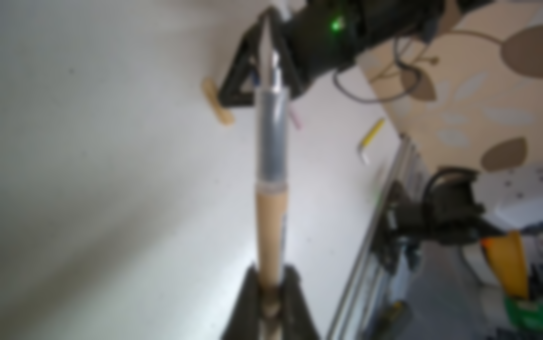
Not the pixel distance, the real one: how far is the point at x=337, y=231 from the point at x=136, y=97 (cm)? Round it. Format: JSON {"value_cm": 31}
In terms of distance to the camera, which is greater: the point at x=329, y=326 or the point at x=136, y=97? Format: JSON {"value": "point at x=329, y=326"}
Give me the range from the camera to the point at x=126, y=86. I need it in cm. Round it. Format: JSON {"value_cm": 19}
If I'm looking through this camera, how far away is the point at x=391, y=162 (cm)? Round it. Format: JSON {"value_cm": 47}
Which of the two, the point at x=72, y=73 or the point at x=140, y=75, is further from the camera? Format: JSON {"value": "point at x=140, y=75"}
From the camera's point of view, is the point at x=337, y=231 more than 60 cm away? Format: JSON {"value": false}
